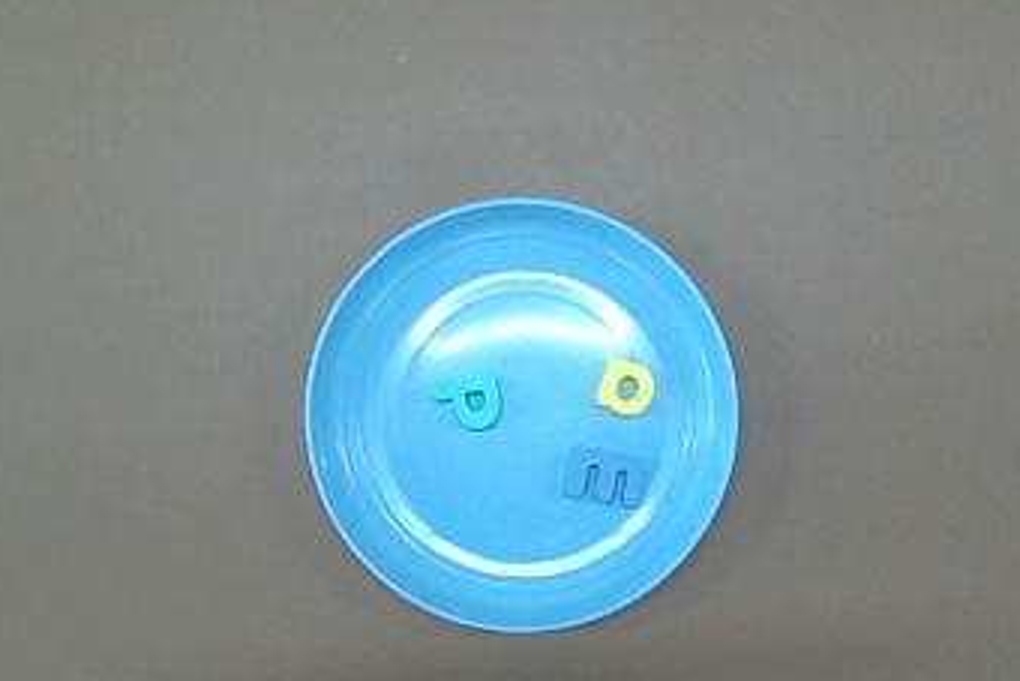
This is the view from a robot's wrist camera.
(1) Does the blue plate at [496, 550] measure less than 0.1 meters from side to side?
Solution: No.
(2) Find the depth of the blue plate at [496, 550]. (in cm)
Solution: Roughly 55.3 centimeters from the viewpoint.
